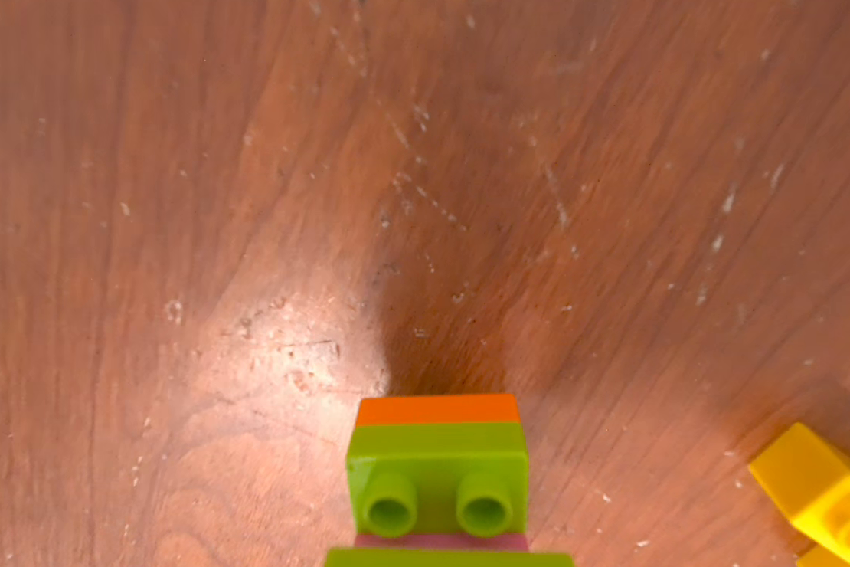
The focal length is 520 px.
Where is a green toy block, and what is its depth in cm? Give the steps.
Pixel: (434, 476)
Edges: (349, 482), (527, 479)
Span in the image = √((527 - 349)² + (482 - 479)²) = 178 px
Real span ≈ 3.4 cm
Depth = focal length · real span / span in the image = 520 · 3.4 / 178 = 9.9 cm
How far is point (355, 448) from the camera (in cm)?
9.9
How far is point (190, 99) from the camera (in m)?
0.103
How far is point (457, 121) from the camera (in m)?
0.101
